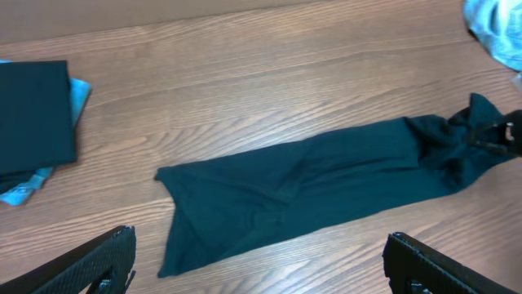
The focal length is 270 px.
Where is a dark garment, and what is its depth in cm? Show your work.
Pixel: (259, 196)
Endpoints: (316, 135), (336, 224)
Size in the image = √((336 − 316)² + (224 − 135)²) = 91 px
Real size ≈ 16.9 cm
Depth = focal length × real size ÷ size in the image = 270 × 16.9 ÷ 91 = 50.1 cm
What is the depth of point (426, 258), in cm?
7.3
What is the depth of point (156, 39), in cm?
55.7
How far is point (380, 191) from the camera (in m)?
0.50
